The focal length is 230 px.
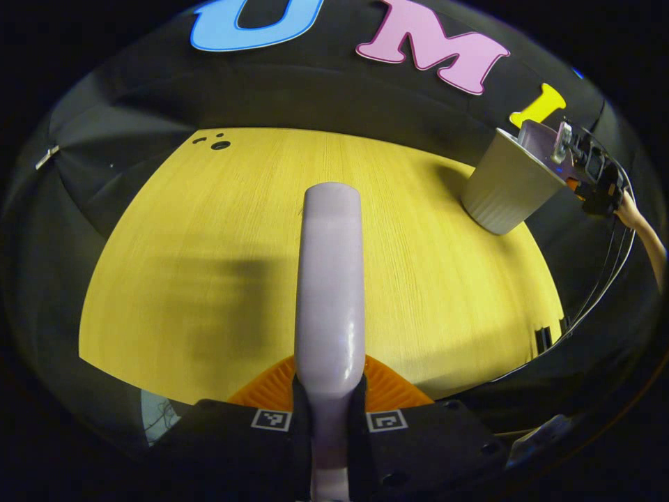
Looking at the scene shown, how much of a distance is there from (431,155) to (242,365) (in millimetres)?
806

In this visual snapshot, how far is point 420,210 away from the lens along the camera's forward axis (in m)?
0.449

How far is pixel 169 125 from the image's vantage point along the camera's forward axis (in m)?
0.449

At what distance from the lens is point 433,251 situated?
389 millimetres

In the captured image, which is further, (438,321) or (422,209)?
(422,209)

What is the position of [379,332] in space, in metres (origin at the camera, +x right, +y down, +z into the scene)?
(0.063, 0.128, 0.285)

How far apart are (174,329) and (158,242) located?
0.175 meters

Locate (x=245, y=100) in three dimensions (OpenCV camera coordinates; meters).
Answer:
(-0.239, -0.475, 0.443)

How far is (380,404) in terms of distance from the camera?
0.074 metres

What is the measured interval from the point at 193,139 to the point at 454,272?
2.573 feet

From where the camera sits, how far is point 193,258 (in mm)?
295

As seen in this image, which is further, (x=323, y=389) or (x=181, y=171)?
(x=181, y=171)

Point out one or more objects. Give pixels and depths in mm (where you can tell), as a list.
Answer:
- forearm (648, 239)
- broom (330, 279): 111 mm
- dustpan (540, 138)
- bin (504, 188): 356 mm
- yellow wooden desktop (194, 230): 324 mm

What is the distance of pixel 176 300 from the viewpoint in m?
0.252

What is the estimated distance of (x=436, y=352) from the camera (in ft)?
0.910

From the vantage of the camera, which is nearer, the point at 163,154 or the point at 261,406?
the point at 261,406

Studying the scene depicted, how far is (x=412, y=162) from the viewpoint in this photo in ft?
1.878

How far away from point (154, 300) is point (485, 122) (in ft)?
3.029
